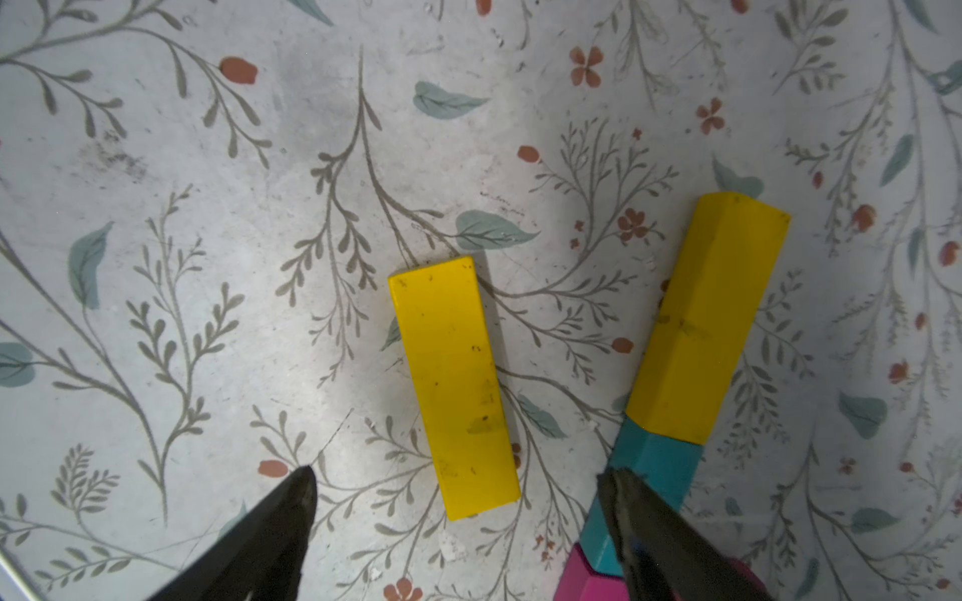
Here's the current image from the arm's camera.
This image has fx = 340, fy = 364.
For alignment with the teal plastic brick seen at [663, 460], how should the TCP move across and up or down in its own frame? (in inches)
The in-plane displacement from the gripper axis to the teal plastic brick seen at [663, 460] amounts to 3.0in right and 1.1in down.

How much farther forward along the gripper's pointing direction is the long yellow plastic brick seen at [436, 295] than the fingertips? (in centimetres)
Approximately 3.9cm.

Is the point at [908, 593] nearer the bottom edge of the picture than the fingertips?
Yes.

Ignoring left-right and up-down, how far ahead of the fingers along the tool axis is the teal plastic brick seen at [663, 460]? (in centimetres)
Roughly 3.2cm.

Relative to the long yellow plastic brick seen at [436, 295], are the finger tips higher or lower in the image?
The finger tips are lower in the image.

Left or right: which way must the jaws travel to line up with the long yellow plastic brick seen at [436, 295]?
My answer: left.

